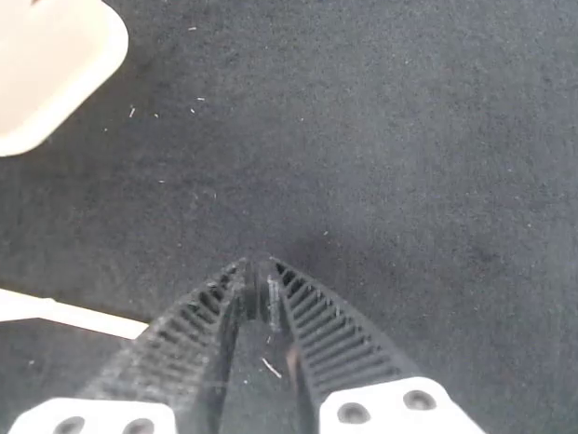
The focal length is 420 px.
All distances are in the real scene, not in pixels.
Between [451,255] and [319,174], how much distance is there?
5.8 cm

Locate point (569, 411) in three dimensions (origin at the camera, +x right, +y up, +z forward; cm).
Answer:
(10.2, -7.1, 15.5)

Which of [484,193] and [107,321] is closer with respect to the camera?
[107,321]

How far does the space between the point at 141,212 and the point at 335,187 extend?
0.07 metres

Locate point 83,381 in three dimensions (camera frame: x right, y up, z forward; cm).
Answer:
(-6.7, -5.3, 13.8)

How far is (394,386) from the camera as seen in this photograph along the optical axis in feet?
0.26

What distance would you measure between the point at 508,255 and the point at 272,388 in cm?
10.1

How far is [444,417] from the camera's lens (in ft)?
0.24

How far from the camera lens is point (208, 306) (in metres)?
0.11

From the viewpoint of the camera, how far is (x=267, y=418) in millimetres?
142

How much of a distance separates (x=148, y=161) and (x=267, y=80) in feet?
0.18

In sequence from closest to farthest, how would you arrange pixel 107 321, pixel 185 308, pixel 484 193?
pixel 185 308
pixel 107 321
pixel 484 193

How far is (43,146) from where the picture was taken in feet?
0.49

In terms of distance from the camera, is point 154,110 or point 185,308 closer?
point 185,308

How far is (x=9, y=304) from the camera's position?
138mm

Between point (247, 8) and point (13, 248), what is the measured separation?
0.403ft

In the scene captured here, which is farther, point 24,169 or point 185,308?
point 24,169

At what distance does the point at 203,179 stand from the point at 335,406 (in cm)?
9.9

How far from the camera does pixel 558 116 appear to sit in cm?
17.6

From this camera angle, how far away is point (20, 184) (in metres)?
0.15

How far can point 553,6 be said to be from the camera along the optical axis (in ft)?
0.61

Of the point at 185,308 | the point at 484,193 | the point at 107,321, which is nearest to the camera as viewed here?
the point at 185,308

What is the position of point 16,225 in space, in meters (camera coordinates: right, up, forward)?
(-0.092, -0.003, 0.143)
